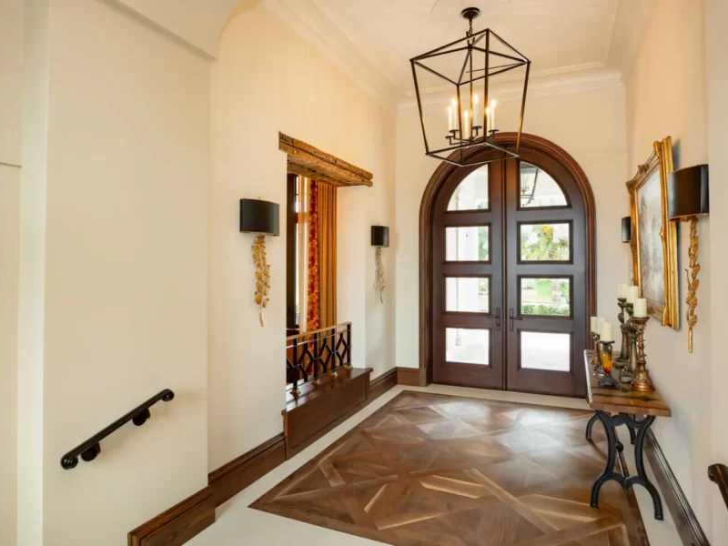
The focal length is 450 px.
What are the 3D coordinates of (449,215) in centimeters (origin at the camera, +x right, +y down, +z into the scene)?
(113, -75, 591)

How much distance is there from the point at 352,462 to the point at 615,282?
3543 millimetres

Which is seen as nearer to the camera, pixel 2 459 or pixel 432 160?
pixel 2 459

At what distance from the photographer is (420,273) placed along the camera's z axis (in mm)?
5866

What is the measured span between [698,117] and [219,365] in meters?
3.04

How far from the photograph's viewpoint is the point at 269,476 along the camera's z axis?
3.34 m

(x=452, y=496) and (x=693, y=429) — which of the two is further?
(x=452, y=496)

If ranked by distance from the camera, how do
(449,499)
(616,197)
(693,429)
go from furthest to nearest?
(616,197) → (449,499) → (693,429)

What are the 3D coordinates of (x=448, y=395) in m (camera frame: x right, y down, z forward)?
(1.02, 1.48, 5.47)

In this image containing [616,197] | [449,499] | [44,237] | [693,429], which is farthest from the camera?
[616,197]

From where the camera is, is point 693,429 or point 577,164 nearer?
point 693,429

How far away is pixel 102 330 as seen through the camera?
6.97ft

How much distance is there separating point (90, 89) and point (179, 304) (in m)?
1.13

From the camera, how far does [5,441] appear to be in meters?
1.91

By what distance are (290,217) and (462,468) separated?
383 cm

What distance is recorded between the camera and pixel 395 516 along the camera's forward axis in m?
2.77

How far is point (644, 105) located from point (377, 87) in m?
2.77

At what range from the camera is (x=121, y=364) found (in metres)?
2.21

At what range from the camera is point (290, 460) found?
11.8 ft

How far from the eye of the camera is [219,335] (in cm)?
300

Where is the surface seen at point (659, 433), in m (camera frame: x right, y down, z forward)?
(2.12, 1.15, 3.23)

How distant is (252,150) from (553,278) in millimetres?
3886

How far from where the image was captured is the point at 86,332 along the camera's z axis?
206cm
